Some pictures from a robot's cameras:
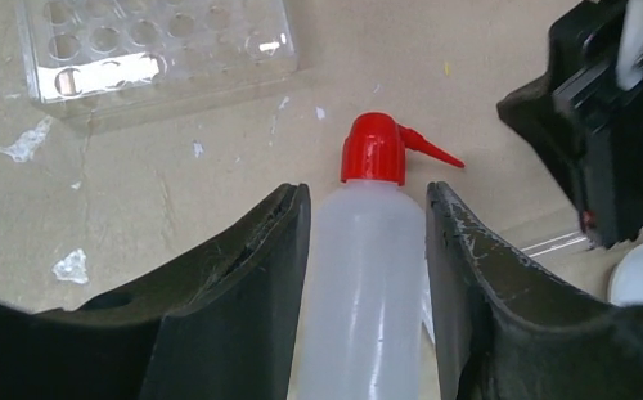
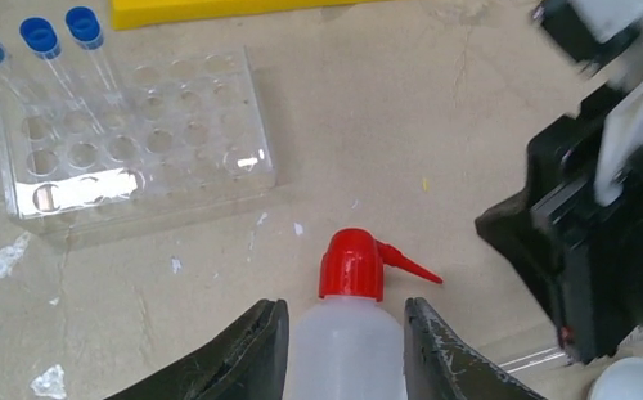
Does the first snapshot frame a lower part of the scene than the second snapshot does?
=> yes
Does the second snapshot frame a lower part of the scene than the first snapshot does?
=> no
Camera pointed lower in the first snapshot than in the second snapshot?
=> yes
